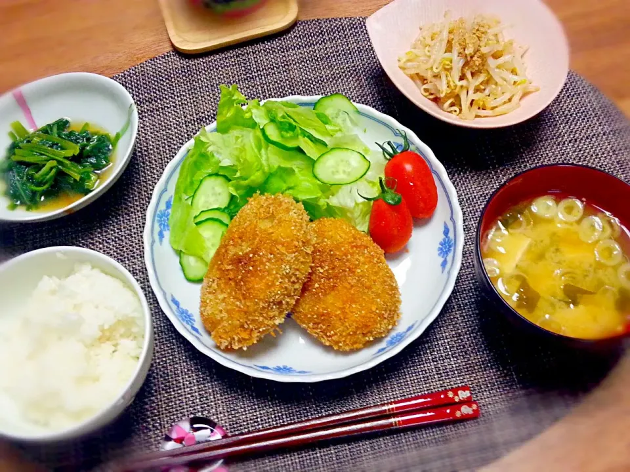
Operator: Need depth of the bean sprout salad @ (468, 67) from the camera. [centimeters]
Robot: Roughly 58.3 centimeters.
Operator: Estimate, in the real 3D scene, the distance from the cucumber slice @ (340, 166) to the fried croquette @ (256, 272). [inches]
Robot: Roughly 4.2 inches.
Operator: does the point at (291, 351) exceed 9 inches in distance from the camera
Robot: Yes.
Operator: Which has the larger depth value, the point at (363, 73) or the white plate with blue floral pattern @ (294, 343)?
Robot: The point at (363, 73).
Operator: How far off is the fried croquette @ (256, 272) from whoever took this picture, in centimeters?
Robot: Roughly 49.1 centimeters.
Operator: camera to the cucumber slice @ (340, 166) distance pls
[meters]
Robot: Roughly 0.537 meters.
